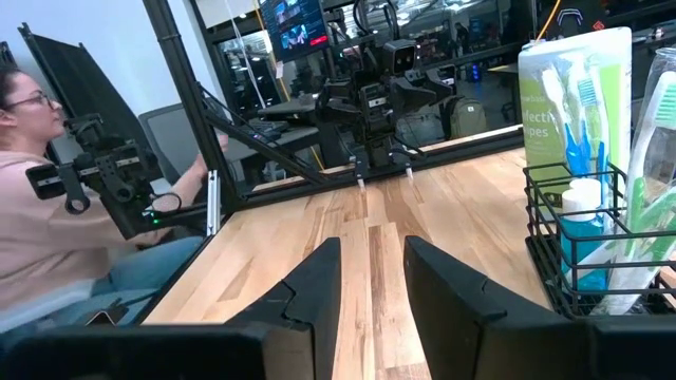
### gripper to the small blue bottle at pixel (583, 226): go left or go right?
right

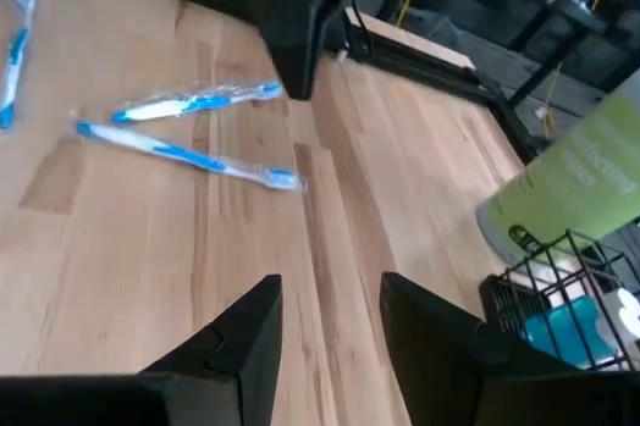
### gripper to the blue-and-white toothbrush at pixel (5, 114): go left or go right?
left

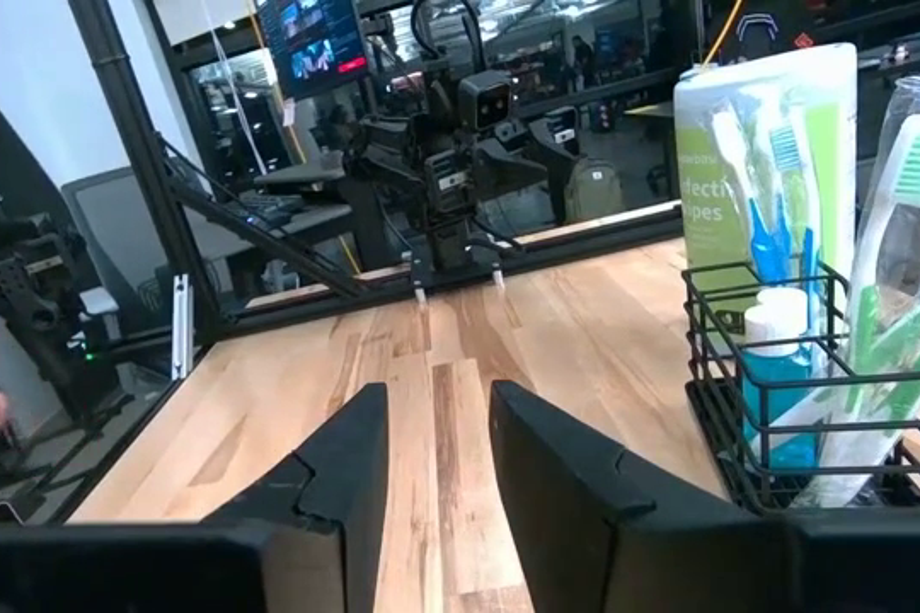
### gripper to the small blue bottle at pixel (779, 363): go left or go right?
right

